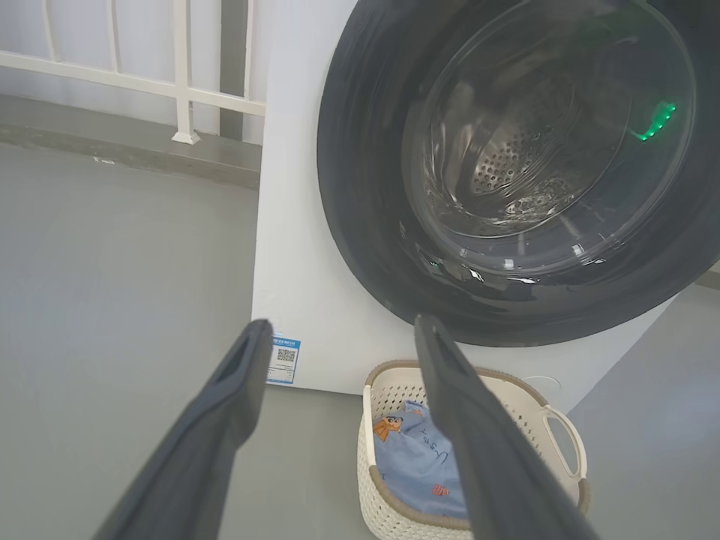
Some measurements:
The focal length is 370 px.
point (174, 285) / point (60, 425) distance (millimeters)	313
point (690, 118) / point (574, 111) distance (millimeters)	105
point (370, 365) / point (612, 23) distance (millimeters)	487
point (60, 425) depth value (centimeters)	47.2
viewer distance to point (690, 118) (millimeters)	354
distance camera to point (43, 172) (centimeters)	94.4
